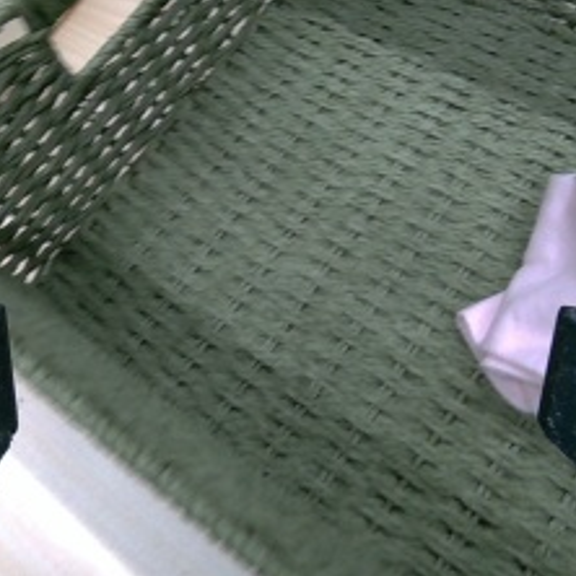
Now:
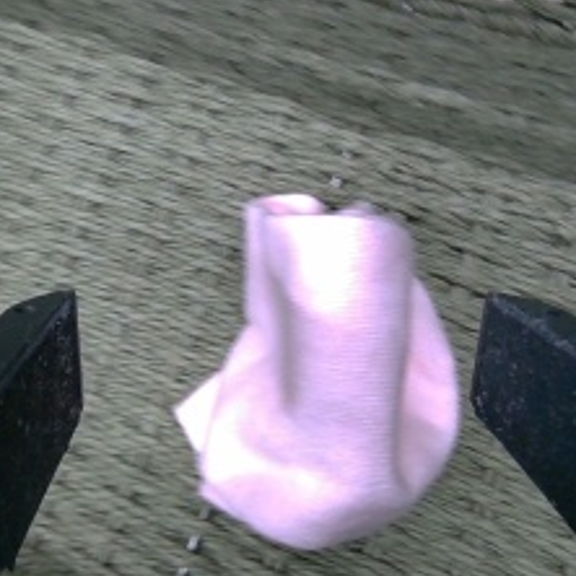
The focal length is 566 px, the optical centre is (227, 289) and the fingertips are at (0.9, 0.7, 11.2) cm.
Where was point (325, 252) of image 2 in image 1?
out of view
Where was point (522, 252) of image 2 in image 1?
out of view
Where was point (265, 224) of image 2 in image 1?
out of view
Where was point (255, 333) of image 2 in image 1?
[538, 266]
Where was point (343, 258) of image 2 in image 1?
out of view
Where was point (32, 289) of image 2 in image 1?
[349, 214]
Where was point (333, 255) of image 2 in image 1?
out of view
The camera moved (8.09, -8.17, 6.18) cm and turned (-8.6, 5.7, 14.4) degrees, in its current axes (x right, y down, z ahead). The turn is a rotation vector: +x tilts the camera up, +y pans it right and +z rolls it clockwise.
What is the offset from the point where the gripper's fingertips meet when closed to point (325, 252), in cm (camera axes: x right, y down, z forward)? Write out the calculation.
In image 1: out of view, so can't triangulate
Depth by eye ≈ 12.0 cm
Right of the camera = (x - centre x) * depth / focal length = (325 - 227) * 12.0 / 566 = 2.1 cm
Down from the camera = (y - centre y) * depth / focal length = (252 - 289) * 12.0 / 566 = -0.8 cm
From the fingertips = (right, down, depth) - fingertips = (2.1, -0.8, 12.0) - (0.9, 0.7, 11.2) = (1.2, -1.5, 0.8) cm
Between the fingers? maybe
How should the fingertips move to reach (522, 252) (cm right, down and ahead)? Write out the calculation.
In image 1: out of view, so can't triangulate
Depth by eye ≈ 16.9 cm
Right of the camera = (x - centre x) * depth / focal length = (522 - 227) * 16.9 / 566 = 8.8 cm
Down from the camera = (y - centre y) * depth / focal length = (252 - 289) * 16.9 / 566 = -1.1 cm
From the fingertips = (right, down, depth) - fingertips = (8.8, -1.1, 16.9) - (0.9, 0.7, 11.2) = (7.9, -1.8, 5.7) cm
Between the fingers? no
